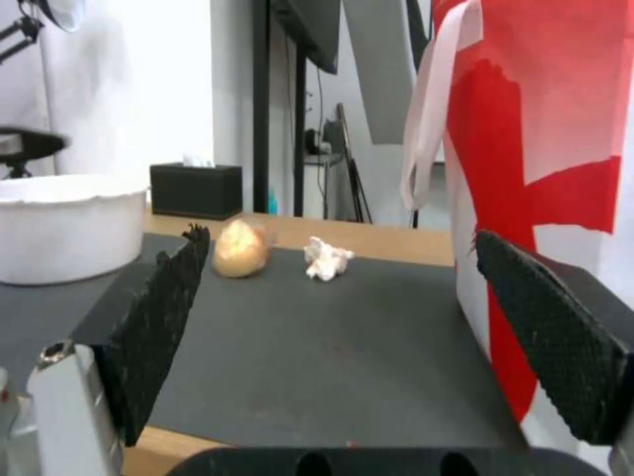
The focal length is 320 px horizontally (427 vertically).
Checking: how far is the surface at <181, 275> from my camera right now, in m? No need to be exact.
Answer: 0.11 m.
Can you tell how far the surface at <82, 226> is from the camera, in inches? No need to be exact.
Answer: 17 in.
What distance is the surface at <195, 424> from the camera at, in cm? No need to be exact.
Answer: 25 cm.
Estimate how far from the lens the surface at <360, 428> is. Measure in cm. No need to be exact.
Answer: 25 cm.
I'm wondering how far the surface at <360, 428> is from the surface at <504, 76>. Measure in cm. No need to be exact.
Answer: 21 cm.
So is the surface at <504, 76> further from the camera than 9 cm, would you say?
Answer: Yes.
